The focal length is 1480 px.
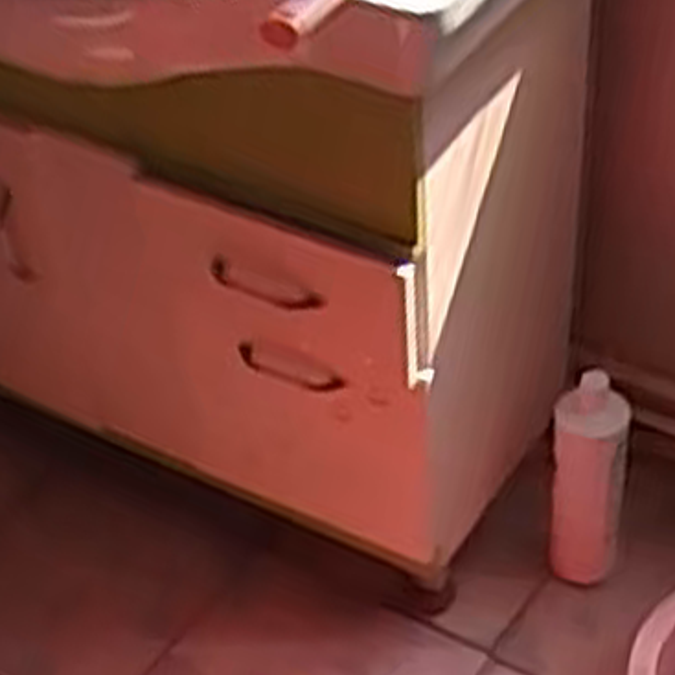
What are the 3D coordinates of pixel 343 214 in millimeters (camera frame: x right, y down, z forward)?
(4, -98, 1210)

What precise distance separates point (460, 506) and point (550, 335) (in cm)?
20.9

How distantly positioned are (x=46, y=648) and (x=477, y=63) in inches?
30.46

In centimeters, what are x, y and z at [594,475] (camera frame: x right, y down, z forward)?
(26.9, 14.4, 154.5)

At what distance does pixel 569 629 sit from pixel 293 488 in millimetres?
337

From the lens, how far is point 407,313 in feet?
4.088

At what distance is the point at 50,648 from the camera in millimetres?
1591

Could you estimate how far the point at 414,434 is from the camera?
1347 millimetres

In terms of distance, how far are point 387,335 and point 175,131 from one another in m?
0.248

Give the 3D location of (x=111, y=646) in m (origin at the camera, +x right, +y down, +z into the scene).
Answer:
(-0.247, 0.337, 1.590)

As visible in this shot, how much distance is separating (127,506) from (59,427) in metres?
0.145

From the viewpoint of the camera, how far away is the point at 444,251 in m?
1.323

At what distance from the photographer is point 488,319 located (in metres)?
1.556

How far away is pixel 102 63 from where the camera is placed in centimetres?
116.7

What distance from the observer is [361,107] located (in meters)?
1.114

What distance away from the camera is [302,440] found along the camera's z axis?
4.731 ft

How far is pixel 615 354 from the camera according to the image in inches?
66.97
